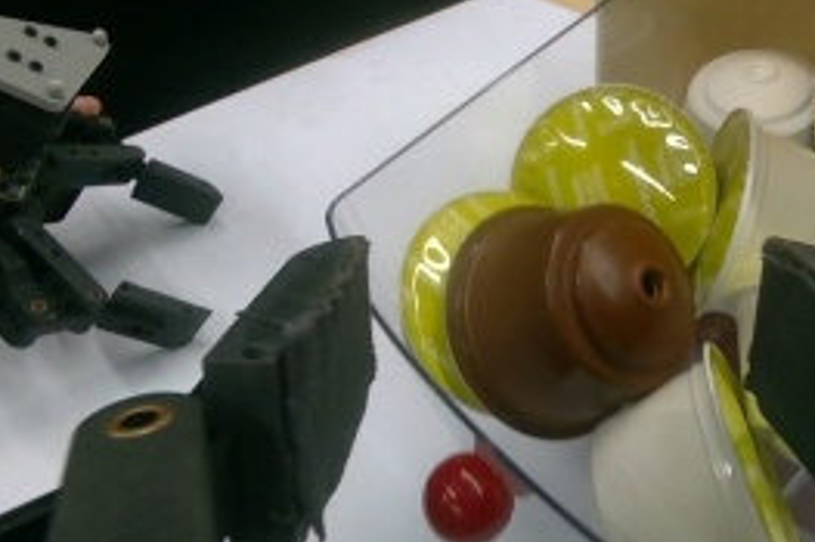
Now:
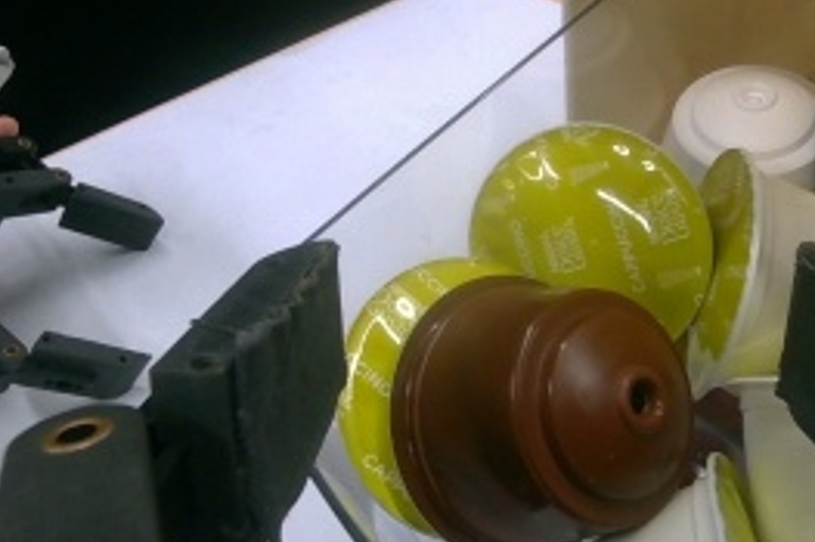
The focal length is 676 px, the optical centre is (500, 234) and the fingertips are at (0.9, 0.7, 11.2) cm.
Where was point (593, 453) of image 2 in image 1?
[613, 324]
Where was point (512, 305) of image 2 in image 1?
[543, 222]
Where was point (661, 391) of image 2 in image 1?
[667, 280]
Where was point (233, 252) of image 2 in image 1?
[283, 229]
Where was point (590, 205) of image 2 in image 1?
[614, 153]
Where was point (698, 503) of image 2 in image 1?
[696, 378]
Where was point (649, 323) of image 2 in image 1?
[659, 233]
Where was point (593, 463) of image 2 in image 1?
[613, 333]
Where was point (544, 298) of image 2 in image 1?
[573, 210]
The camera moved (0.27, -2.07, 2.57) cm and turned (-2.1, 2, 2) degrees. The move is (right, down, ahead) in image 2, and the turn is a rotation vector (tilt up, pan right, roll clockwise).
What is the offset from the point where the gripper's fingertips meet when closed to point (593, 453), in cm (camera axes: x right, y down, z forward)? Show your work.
Match in image 1: (613, 324)
Lens distortion: small
Without the rotation = (613, 324) rotated by (2.1, -2, -2) degrees = (591, 295)
Disparity in y = 295 − 453 = -158 px
Pixels from centre = 295 − 234 = 61 px
Depth = (focal length × move down − pixels from centre × move ahead) ÷ disparity = (676 × (-2.07) − 61 × 2.57) ÷ (-158) = (-1399.32 − 156.77) ÷ (-158) = -1556.09 ÷ (-158) = 9.8 cm
Right of the camera = (x − centre x) × depth ÷ focal length = (593 − 500) × 9.8 ÷ 676 = 1.3 cm
Down from the camera = (y − centre y) × depth ÷ focal length = (453 − 234) × 9.8 ÷ 676 = 3.2 cm
From the fingertips = (right, down, depth) − fingertips = (1.3, 3.2, 9.8) − (0.9, 0.7, 11.2) = (0.4, 2.5, -1.4) cm
Between the fingers? no
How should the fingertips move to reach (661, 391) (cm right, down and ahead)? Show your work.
Match in image 1: (667, 280)
Lens distortion: small
Without the rotation = (667, 280) rotated by (2.1, -2, -2) degrees = (643, 250)
Disparity in y = 250 − 391 = -141 px
Pixels from centre = 250 − 234 = 16 px
Depth = (focal length × move down − pixels from centre × move ahead) ÷ disparity = (676 × (-2.07) − 16 × 2.57) ÷ (-141) = (-1399.32 − 41.12) ÷ (-141) = -1440.44 ÷ (-141) = 10.2 cm
Right of the camera = (x − centre x) × depth ÷ focal length = (661 − 500) × 10.2 ÷ 676 = 2.4 cm
Down from the camera = (y − centre y) × depth ÷ focal length = (391 − 234) × 10.2 ÷ 676 = 2.4 cm
From the fingertips = (right, down, depth) − fingertips = (2.4, 2.4, 10.2) − (0.9, 0.7, 11.2) = (1.5, 1.7, -1.0) cm
Between the fingers? maybe
